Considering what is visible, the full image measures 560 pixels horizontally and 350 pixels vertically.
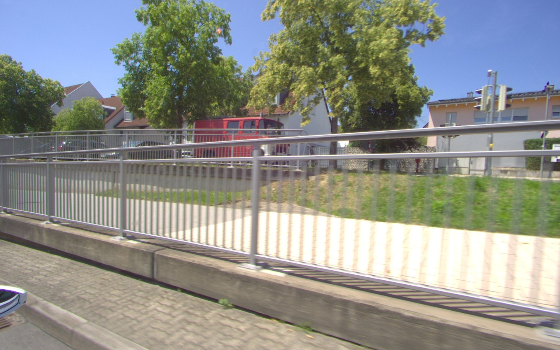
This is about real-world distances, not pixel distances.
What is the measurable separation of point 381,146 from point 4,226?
60.8 feet

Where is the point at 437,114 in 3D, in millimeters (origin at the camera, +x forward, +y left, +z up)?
(28252, -15487, 6268)

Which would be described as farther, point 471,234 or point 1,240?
point 1,240

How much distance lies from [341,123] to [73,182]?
764 inches

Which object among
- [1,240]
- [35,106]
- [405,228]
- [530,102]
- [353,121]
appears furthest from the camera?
[530,102]

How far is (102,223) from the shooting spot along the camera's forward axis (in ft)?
17.4

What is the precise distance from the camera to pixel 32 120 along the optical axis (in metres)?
21.5

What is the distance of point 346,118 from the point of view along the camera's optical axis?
2091 centimetres

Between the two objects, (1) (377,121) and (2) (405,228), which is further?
(1) (377,121)

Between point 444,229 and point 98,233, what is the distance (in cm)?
591

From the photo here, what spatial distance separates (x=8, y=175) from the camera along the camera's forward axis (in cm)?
662

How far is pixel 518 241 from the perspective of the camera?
4218mm

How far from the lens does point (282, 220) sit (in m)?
5.84

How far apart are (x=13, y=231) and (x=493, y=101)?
14073 millimetres

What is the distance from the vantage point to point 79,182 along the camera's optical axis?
16.2ft

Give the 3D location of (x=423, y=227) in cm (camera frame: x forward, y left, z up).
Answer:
(535, -268, -85)

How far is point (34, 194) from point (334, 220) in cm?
620

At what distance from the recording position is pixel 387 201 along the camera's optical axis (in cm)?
689

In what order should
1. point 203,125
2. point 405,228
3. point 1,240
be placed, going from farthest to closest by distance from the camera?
point 203,125
point 1,240
point 405,228

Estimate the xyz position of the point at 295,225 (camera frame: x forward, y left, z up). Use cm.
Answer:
(537, -28, -82)

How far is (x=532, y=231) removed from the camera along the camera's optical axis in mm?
4712

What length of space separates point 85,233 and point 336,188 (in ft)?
19.6

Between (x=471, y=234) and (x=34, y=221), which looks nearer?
(x=471, y=234)
